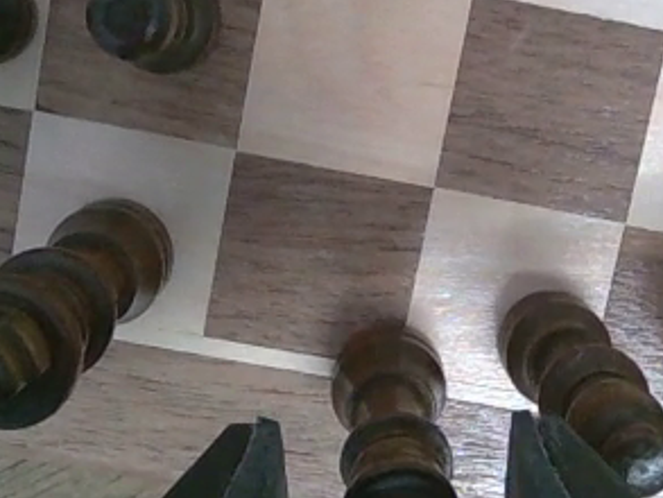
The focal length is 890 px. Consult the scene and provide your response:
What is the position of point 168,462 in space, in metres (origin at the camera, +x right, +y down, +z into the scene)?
(-0.026, 0.034, 0.147)

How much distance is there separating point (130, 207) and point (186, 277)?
1.4 cm

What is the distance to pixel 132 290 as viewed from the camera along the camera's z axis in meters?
0.126

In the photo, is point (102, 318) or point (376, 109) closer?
point (102, 318)

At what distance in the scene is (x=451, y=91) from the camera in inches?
5.19

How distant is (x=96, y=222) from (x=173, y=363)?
0.093ft

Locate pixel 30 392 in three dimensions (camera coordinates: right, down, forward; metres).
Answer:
(-0.030, 0.014, 0.094)

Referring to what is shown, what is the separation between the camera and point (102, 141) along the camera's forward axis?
135 millimetres

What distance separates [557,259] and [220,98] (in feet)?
0.189

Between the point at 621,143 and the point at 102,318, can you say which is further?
the point at 621,143

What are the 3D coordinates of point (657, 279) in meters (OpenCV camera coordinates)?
(0.051, 0.005, 0.138)

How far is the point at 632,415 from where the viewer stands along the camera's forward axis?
0.102m

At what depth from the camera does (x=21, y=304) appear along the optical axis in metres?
0.095

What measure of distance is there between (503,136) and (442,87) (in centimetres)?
1.2

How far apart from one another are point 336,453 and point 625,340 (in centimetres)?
5.0

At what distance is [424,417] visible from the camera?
0.123 meters

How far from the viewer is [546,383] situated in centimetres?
11.7

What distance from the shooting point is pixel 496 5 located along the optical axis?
0.128 meters

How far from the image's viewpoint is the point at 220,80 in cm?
13.3

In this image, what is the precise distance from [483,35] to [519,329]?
0.044 m
